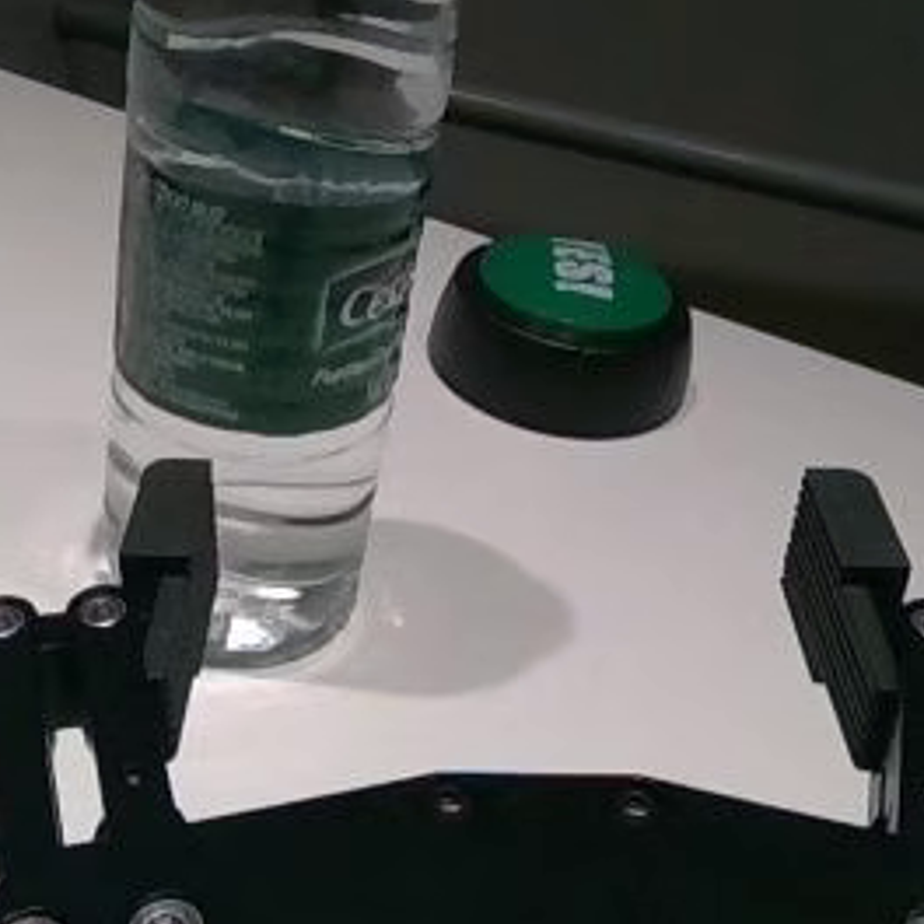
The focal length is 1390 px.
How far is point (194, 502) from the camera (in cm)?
16.9
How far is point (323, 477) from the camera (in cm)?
30.3
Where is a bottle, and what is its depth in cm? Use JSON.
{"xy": [292, 1], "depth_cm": 24.6}
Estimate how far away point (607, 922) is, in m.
0.104
